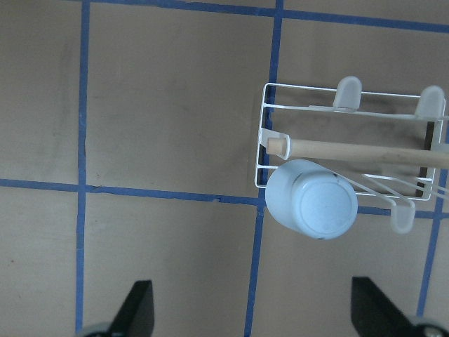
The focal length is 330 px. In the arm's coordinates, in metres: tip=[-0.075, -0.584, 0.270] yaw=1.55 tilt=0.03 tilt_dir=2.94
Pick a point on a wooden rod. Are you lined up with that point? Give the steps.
Wooden rod: at (364, 151)
Spot straight below the gripper: (234, 195)
Gap right in the picture ~ 0.096 m
Gap up in the picture ~ 0.062 m
Picture right, in the arm's axes = (cos(yaw), sin(yaw)) = (cos(1.55), sin(1.55)) = (0.021, 1.000)
Picture up, in the arm's axes = (-sin(yaw), cos(yaw)) = (-1.000, 0.021)
Move = gap right * picture right + gap up * picture up = 0.096 * (0.021, 1.000) + 0.062 * (-1.000, 0.021) = (-0.060, 0.097) m
Target = tip + move = (-0.075, -0.584) + (-0.060, 0.097) = (-0.135, -0.487) m
Length of the move = sqrt((-0.060)**2 + 0.097**2) = 0.114 m
Lined up (within 0.02 m)? 0.114 >= 0.02, so no
